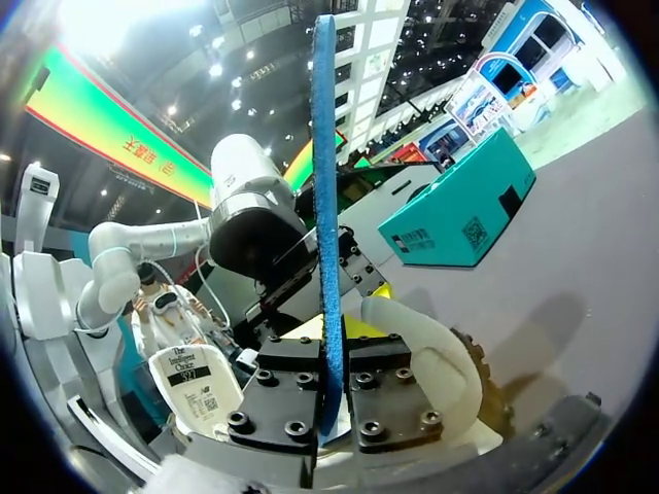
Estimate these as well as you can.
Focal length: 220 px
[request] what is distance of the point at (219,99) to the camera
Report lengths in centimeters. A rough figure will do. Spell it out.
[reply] Four hundred forty-one centimetres.
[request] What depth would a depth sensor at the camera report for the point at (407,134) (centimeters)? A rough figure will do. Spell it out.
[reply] Seven hundred thirty-eight centimetres.
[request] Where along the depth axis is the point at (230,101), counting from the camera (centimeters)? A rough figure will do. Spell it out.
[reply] Four hundred sixty-four centimetres.
